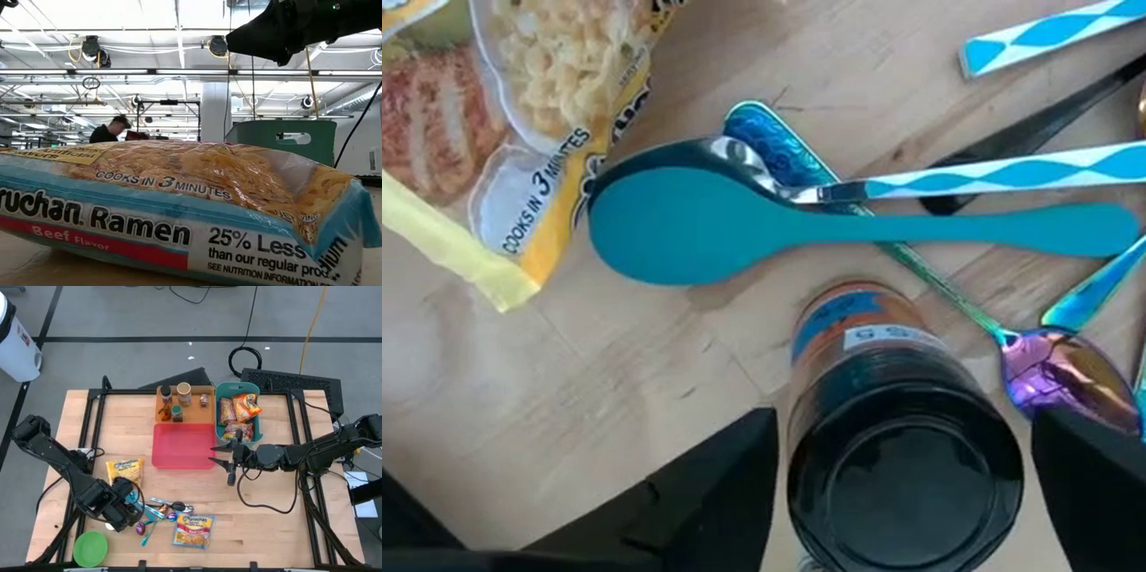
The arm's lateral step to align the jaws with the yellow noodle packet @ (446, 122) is 0.106 meters left.
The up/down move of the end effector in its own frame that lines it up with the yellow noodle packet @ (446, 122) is 0.054 meters up.
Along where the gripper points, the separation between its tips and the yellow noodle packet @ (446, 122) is 0.046 meters.
